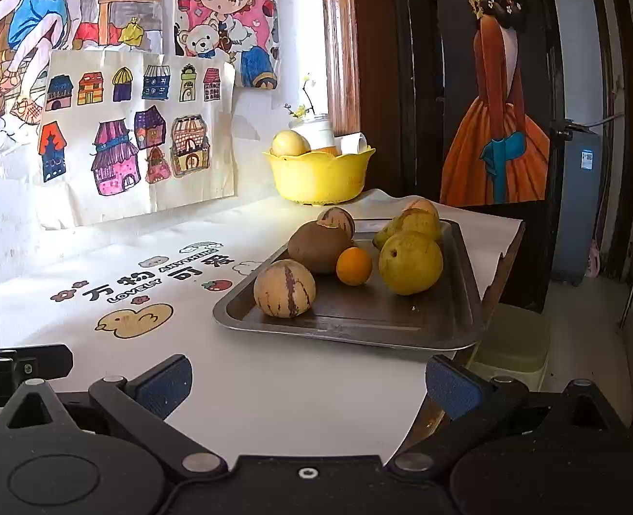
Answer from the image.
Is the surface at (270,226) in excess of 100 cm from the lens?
No.
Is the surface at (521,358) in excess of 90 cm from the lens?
No.
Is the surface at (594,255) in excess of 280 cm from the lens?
No.
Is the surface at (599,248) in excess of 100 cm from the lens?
Yes.
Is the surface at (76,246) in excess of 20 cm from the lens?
Yes.
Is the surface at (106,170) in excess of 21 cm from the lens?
Yes.
